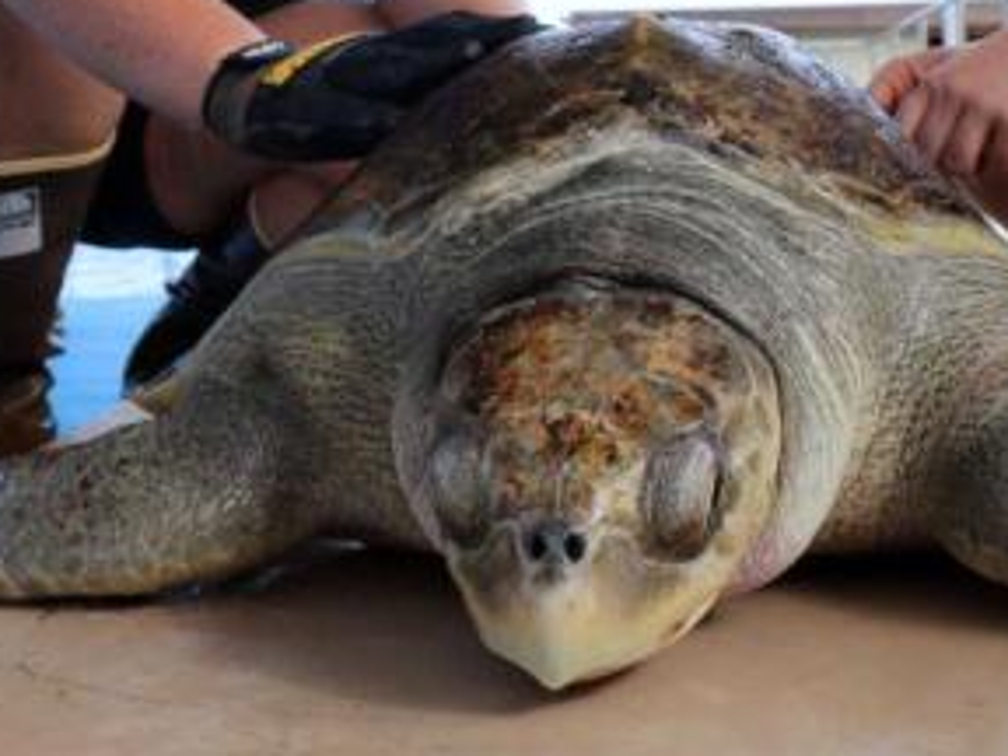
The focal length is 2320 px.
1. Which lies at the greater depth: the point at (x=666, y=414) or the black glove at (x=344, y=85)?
black glove at (x=344, y=85)
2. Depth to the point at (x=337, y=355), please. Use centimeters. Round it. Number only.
133
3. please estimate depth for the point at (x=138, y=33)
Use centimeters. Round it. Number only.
143
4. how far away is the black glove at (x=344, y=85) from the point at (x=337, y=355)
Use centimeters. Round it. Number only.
18
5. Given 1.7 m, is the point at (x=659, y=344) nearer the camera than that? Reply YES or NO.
YES
